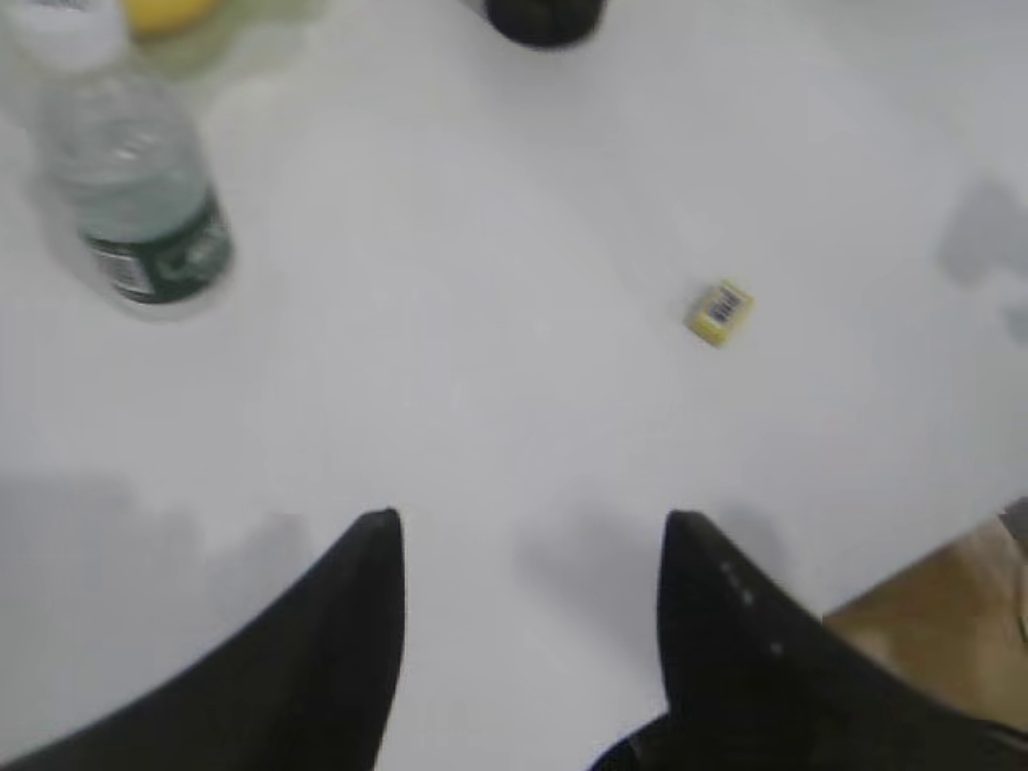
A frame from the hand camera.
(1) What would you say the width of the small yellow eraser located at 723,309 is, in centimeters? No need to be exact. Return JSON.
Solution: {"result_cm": 2}
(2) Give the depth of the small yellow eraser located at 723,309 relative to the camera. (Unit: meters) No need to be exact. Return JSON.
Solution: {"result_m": 0.42}
